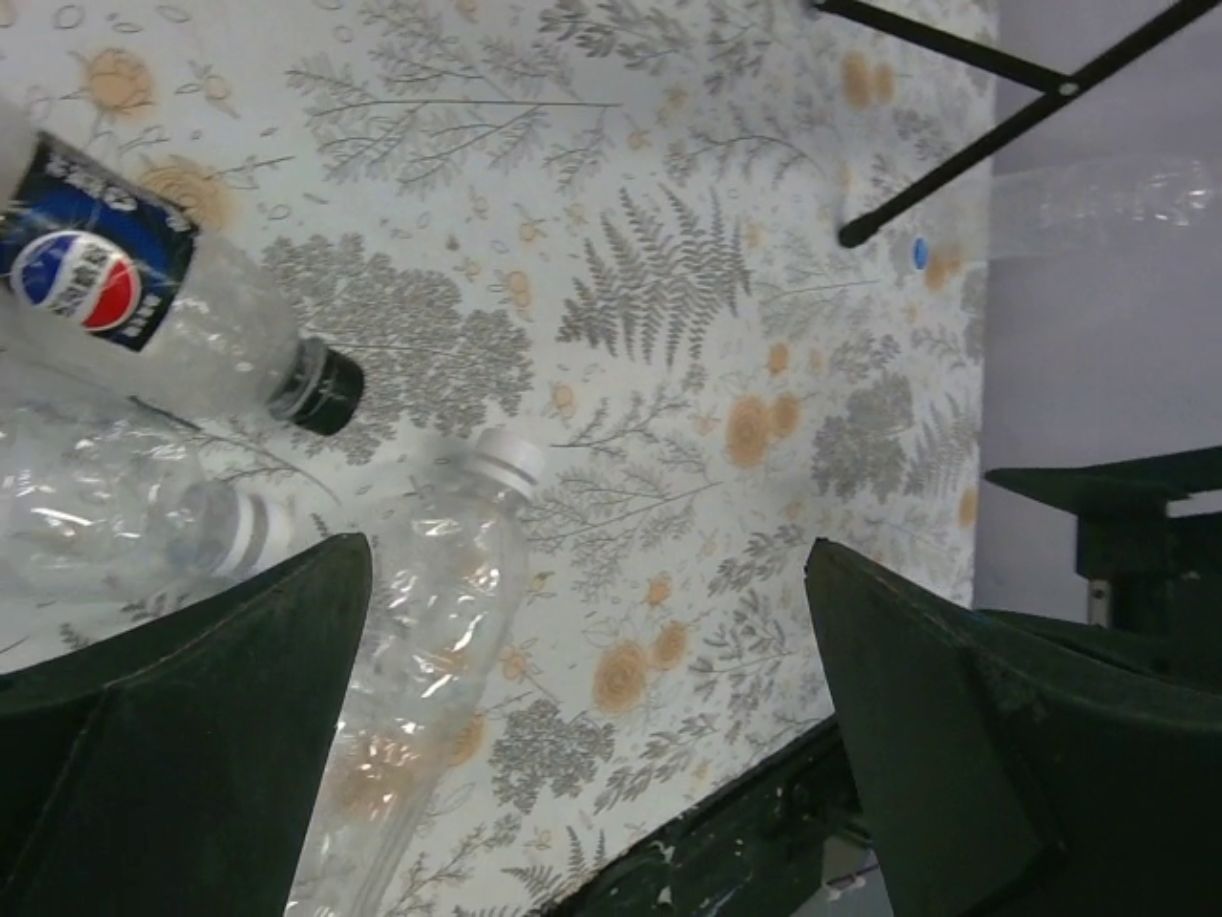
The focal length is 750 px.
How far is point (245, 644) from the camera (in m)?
0.099
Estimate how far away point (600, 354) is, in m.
0.385
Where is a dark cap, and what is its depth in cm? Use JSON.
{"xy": [329, 405], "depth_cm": 25.6}
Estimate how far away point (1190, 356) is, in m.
0.638
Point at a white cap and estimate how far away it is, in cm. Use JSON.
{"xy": [503, 457], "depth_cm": 29.7}
